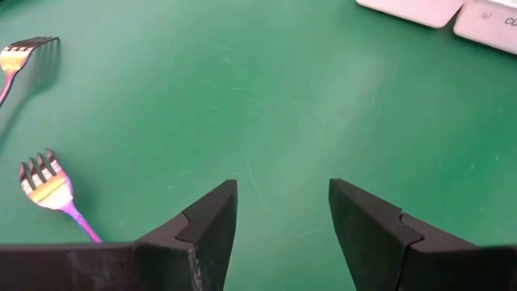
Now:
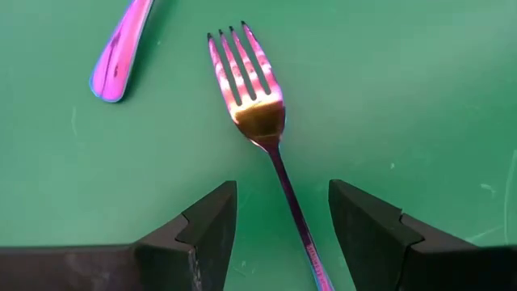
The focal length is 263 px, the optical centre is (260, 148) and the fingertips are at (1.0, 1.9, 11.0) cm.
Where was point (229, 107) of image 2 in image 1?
[27, 192]
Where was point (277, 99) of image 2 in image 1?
[63, 178]
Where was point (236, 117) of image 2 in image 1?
[34, 198]
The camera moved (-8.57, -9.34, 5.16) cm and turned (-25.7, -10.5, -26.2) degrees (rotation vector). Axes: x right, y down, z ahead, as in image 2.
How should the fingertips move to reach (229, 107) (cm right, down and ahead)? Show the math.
In image 1: (27, 192)
Lens distortion: small
Without the rotation = (27, 192) rotated by (25.7, 10.5, 26.2) degrees = (112, -19)
Shift in y = -19 - 107 = -126 px
Pixels from centre = -19 - 148 = -167 px
Depth = (focal length · move down - pixels from centre · move ahead) / shift = (263 · (-9.34) - (-167) · 5.16) / (-126) = (-2456.42 - (-861.72)) / (-126) = -1594.7 / (-126) = 12.7 cm
Right of the camera = (x - centre x) · depth / focal length = (229 - 260) · 12.7 / 263 = -1.5 cm
Down from the camera = (y - centre y) · depth / focal length = (107 - 148) · 12.7 / 263 = -2.0 cm
Offset = (right, down, depth) - fingertips = (-1.5, -2.0, 12.7) - (1.0, 1.9, 11.0) = (-2.5, -3.9, 1.7) cm
Between the fingers? no
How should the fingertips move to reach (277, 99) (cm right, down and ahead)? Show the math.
In image 1: (63, 178)
Lens distortion: small
Without the rotation = (63, 178) rotated by (25.7, 10.5, 26.2) degrees = (144, -19)
Shift in x = 144 - 277 = -133 px
Pixels from centre = 144 - 260 = -116 px
Depth = (focal length · move right - pixels from centre · move ahead) / shift = (263 · (-8.57) - (-116) · 5.16) / (-133) = (-2253.91 - (-598.56)) / (-133) = -1655.35 / (-133) = 12.4 cm
Right of the camera = (x - centre x) · depth / focal length = (277 - 260) · 12.4 / 263 = 0.8 cm
Down from the camera = (y - centre y) · depth / focal length = (99 - 148) · 12.4 / 263 = -2.3 cm
Offset = (right, down, depth) - fingertips = (0.8, -2.3, 12.4) - (1.0, 1.9, 11.0) = (-0.2, -4.2, 1.4) cm
Between the fingers? no
